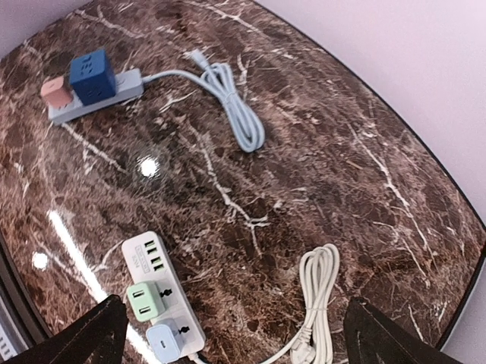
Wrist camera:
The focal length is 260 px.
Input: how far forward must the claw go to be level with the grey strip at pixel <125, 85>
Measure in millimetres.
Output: 349
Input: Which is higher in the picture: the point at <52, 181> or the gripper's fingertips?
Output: the point at <52, 181>
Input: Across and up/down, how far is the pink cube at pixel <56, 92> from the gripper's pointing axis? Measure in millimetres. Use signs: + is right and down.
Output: [-284, -74]
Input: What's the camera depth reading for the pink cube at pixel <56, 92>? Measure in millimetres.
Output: 326
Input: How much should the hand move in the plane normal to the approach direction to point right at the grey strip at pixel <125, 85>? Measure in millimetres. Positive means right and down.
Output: [-182, -67]
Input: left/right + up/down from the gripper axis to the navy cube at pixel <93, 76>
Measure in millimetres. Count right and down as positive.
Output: [-206, -90]
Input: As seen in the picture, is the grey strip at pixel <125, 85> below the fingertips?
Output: no
